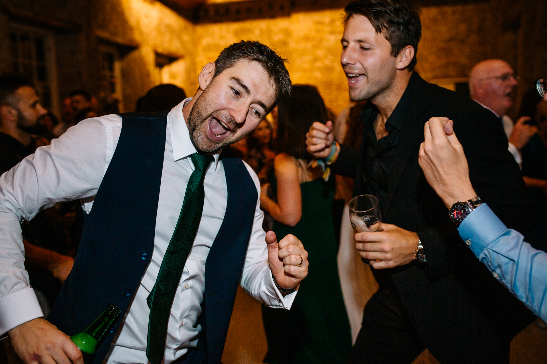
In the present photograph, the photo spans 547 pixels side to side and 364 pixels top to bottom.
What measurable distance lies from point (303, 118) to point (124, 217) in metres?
1.40

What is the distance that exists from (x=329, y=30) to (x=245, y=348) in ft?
27.7

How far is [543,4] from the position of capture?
197 inches

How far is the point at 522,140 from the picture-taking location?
293cm

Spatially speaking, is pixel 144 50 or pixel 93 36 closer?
pixel 93 36

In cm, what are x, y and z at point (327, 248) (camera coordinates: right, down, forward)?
(36, 44, 241)

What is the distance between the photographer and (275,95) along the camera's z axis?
1425mm

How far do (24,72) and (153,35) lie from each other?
3.34 m

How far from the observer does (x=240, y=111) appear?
135 cm

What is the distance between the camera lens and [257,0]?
938 cm

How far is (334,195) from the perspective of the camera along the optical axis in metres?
2.52

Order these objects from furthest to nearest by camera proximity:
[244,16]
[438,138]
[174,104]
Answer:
[244,16] > [174,104] > [438,138]

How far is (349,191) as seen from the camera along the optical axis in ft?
8.45

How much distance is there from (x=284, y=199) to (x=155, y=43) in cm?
738

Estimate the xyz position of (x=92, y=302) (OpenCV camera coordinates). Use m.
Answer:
(-0.58, 0.39, 1.16)

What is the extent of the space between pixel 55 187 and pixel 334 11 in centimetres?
902

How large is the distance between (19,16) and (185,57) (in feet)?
14.9

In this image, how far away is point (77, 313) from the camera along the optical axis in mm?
1159

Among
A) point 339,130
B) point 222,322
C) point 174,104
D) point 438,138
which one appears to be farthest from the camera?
point 339,130

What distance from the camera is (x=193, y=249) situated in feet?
4.49

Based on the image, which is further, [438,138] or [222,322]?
[222,322]

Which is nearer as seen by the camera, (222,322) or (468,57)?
(222,322)

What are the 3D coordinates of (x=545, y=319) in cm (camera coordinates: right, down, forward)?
(67, 34, 90)
